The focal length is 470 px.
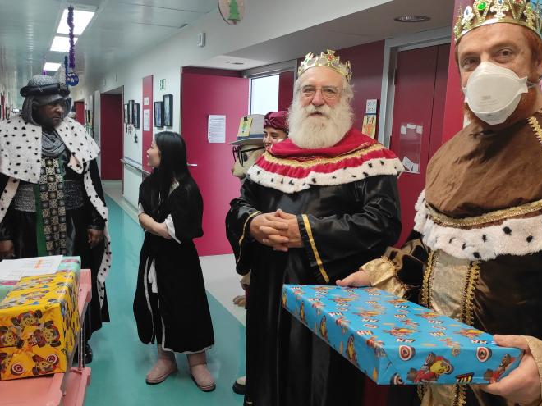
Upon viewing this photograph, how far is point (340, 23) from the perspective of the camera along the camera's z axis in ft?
9.76

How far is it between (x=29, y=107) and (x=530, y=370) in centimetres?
247

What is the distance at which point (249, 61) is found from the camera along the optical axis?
189 inches

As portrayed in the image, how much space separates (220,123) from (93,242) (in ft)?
9.73

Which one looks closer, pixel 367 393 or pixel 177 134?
pixel 367 393

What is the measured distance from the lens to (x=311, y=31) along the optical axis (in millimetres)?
3261

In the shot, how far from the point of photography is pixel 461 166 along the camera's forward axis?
3.74 feet

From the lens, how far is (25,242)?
244 centimetres

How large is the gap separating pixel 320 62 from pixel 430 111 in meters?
1.54

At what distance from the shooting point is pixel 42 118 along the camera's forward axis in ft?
8.07

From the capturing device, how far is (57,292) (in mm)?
1081

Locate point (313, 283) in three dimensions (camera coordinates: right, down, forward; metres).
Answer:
(0.15, 0.29, 1.70)

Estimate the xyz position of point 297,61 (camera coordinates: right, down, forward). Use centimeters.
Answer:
(24, -131, 435)

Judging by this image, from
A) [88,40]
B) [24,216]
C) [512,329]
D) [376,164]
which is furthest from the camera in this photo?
[88,40]

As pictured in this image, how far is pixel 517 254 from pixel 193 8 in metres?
4.43

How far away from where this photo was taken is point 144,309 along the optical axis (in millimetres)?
2697

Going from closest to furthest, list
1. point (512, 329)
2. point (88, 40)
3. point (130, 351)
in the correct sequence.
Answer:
1. point (512, 329)
2. point (130, 351)
3. point (88, 40)

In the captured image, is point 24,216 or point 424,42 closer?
point 24,216

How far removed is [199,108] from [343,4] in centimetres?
279

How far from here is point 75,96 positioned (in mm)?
16876

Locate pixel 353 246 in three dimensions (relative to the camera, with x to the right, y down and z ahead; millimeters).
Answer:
(281, 149, 1614)

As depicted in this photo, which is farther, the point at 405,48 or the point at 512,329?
the point at 405,48

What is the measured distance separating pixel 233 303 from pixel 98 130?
28.4 ft
